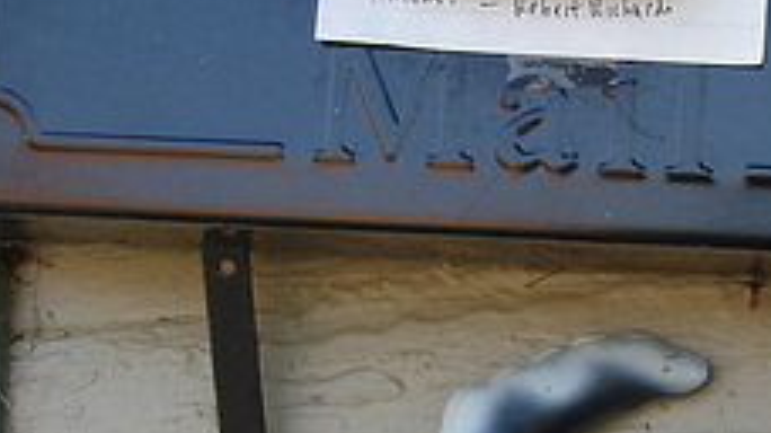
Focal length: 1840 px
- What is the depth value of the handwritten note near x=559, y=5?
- 0.522 m or so.
